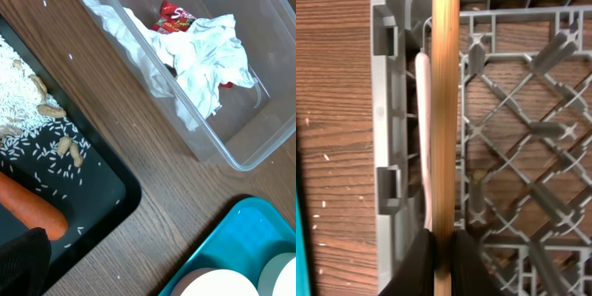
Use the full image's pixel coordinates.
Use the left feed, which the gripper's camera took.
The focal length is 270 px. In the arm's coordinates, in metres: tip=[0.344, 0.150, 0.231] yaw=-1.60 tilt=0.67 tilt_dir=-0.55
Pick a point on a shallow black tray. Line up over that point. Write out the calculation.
Shallow black tray: pixel (107, 205)
Spot straight below the gripper: (101, 197)
Error right in the image ≈ 0.007 m
Error up in the image ≈ -0.008 m
Image right, in the arm's axes = (cos(yaw), sin(yaw)) = (cos(-1.60), sin(-1.60)) = (-0.029, -1.000)
Image up, in the arm's axes = (-sin(yaw), cos(yaw)) = (1.000, -0.029)
Move = error right × image right + error up × image up = 0.007 × (-0.029, -1.000) + (-0.008) × (1.000, -0.029) = (-0.008, -0.007) m
Goal = tip + move = (0.344, 0.150) + (-0.008, -0.007) = (0.336, 0.143) m
Length of the move = √((-0.008)² + (-0.007)²) = 0.011 m
Already lined up (within 0.02 m)? 0.011 < 0.02, so yes
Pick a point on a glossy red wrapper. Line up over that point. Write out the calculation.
Glossy red wrapper: pixel (177, 12)
Spot straight below the gripper: (101, 197)
Error right in the image ≈ 0.073 m
Error up in the image ≈ 0.223 m
Image right, in the arm's axes = (cos(yaw), sin(yaw)) = (cos(-1.60), sin(-1.60)) = (-0.029, -1.000)
Image up, in the arm's axes = (-sin(yaw), cos(yaw)) = (1.000, -0.029)
Move = error right × image right + error up × image up = 0.073 × (-0.029, -1.000) + 0.223 × (1.000, -0.029) = (0.221, -0.079) m
Goal = tip + move = (0.344, 0.150) + (0.221, -0.079) = (0.565, 0.071) m
Length of the move = √(0.221² + (-0.079)²) = 0.235 m
Already lined up (within 0.02 m)? 0.235 ≥ 0.02, so no
